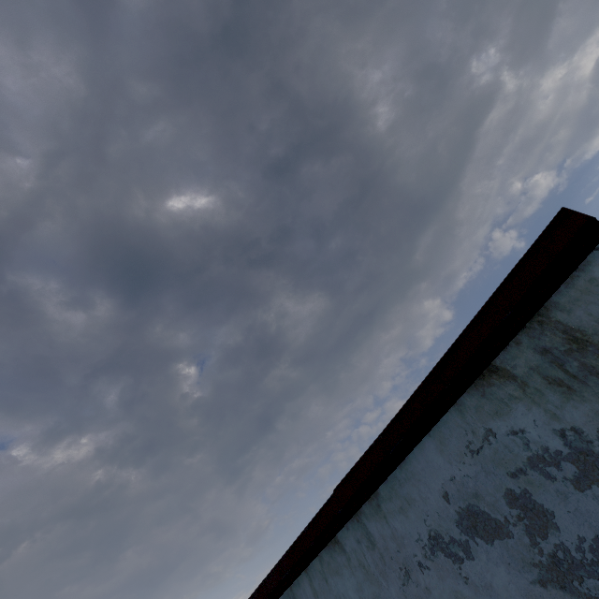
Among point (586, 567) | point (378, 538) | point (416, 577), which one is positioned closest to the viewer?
point (586, 567)

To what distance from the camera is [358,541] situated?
2953 mm

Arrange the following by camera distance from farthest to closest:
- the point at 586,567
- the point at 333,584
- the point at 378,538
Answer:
the point at 333,584, the point at 378,538, the point at 586,567

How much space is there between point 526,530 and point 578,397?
0.94m

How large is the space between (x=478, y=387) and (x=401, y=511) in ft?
4.43

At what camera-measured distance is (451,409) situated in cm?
236

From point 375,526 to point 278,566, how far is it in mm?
1853

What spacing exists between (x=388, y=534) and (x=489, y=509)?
40.3 inches

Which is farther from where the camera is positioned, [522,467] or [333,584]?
[333,584]

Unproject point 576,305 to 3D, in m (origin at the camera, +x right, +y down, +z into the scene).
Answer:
(1.70, 0.04, 1.84)

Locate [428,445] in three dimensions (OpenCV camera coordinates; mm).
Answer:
(1068, 1216, 2486)

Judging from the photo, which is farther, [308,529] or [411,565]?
[308,529]

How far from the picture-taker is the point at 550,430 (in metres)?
1.88

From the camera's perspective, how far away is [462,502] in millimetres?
2246

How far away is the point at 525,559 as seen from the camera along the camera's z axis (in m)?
1.93

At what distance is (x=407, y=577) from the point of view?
8.31 ft

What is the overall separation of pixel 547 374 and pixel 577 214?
3.28ft

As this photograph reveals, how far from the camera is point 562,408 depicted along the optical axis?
1.84m

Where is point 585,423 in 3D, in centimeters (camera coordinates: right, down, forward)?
(168, 73, 176)

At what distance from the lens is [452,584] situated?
7.40ft

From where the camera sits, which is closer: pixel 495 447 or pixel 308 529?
pixel 495 447

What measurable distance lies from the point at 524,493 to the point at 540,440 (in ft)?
1.24

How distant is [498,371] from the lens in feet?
7.00
